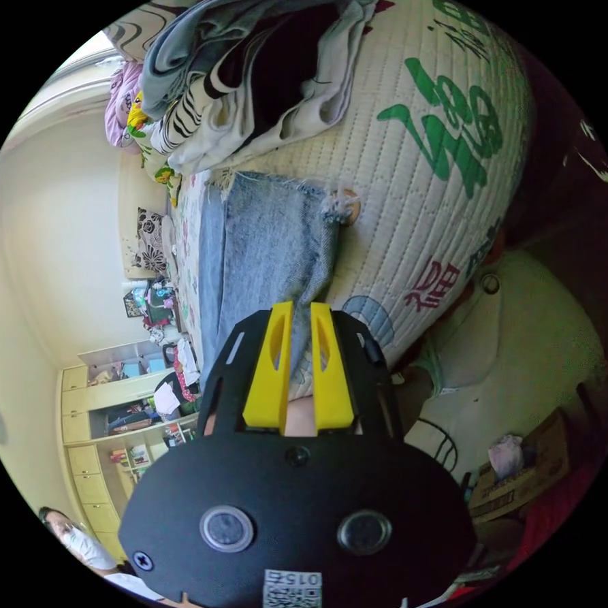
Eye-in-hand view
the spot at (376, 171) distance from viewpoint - 10.6 cm
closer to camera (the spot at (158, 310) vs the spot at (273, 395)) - The spot at (273, 395)
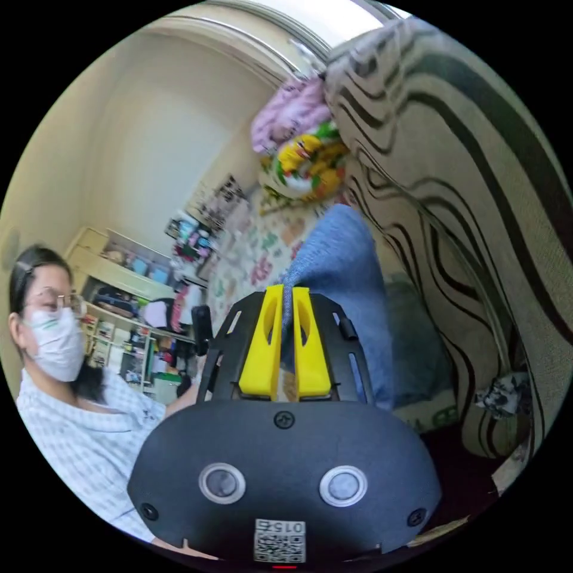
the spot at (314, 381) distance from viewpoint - 6.1 cm
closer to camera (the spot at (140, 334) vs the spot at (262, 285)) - The spot at (262, 285)
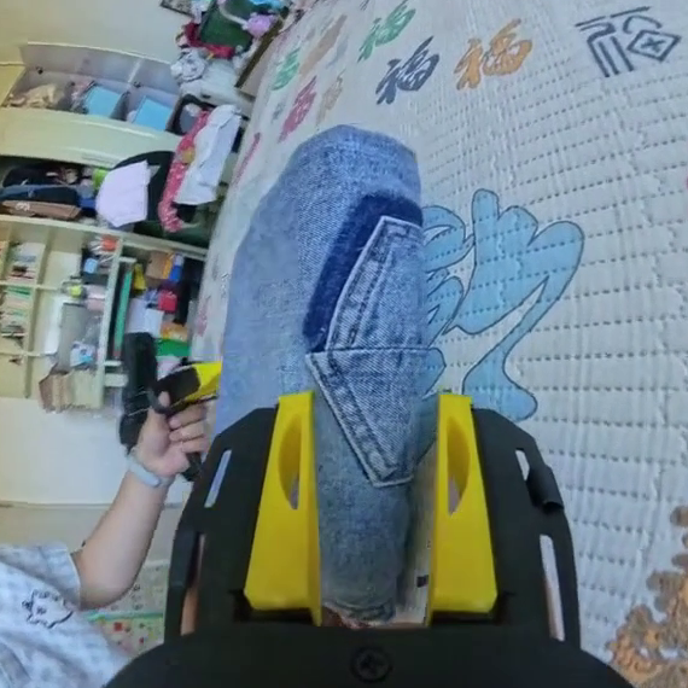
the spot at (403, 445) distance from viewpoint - 14.8 cm
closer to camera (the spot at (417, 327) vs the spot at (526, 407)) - The spot at (526, 407)
